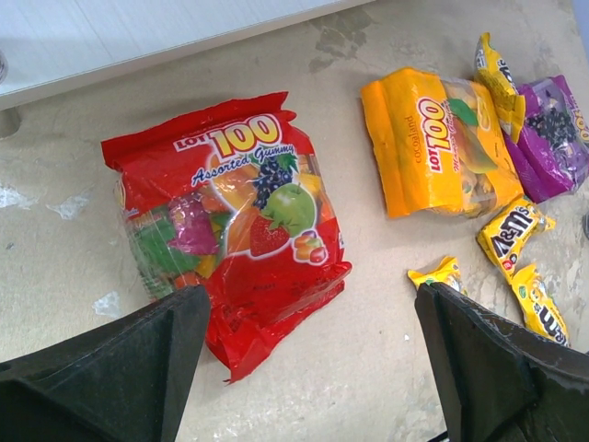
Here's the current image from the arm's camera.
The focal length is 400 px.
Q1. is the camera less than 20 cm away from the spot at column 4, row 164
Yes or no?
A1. no

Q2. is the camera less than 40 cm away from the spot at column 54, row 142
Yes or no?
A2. yes

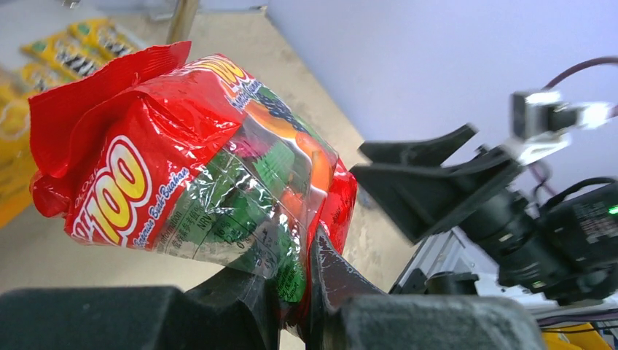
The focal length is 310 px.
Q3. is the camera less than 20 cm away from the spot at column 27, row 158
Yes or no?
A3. no

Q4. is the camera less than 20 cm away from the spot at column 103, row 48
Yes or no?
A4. no

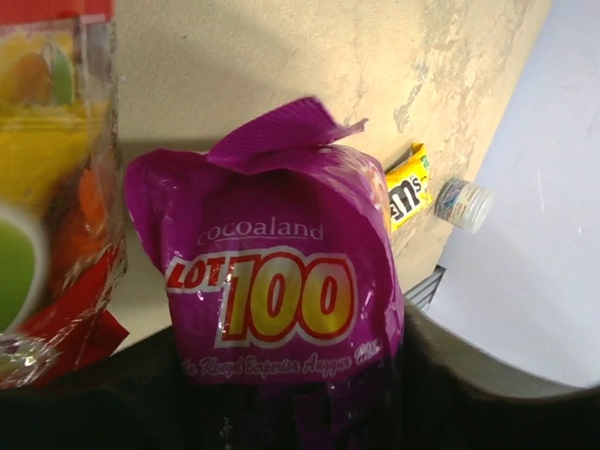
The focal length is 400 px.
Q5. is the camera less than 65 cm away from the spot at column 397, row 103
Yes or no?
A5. yes

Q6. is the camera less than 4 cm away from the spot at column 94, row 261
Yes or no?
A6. no

